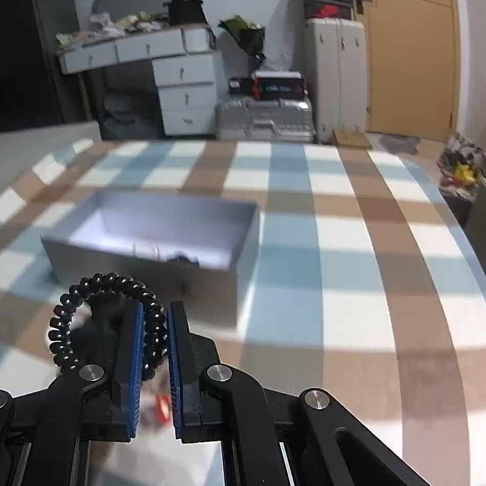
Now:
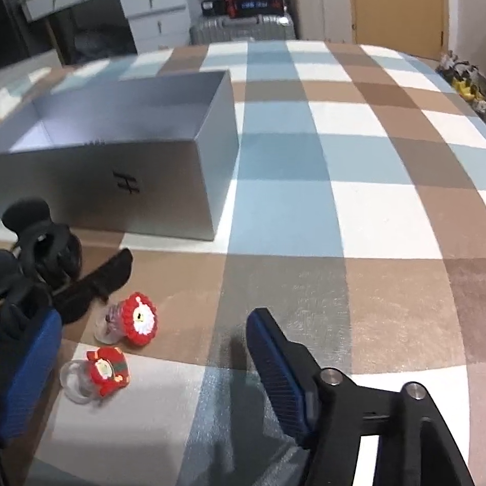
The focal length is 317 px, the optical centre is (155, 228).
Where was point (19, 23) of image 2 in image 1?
[54, 73]
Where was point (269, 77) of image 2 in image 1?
[287, 187]
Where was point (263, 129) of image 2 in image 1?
[278, 241]
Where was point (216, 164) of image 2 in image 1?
[244, 279]
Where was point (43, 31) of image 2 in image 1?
[76, 85]
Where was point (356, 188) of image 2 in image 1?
[341, 296]
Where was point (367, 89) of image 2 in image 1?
[366, 204]
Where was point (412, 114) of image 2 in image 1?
[400, 229]
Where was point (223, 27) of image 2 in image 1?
[247, 108]
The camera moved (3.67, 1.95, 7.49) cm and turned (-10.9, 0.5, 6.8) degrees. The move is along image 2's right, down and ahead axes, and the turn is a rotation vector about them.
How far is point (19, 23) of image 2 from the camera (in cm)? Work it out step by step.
Same point in image 1: (54, 73)
Lens distortion: too large to triangulate
Estimated depth ≈ 153.7 cm
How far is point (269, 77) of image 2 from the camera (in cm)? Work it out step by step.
Same point in image 1: (287, 187)
Lens distortion: too large to triangulate
Estimated depth ≈ 32.3 cm
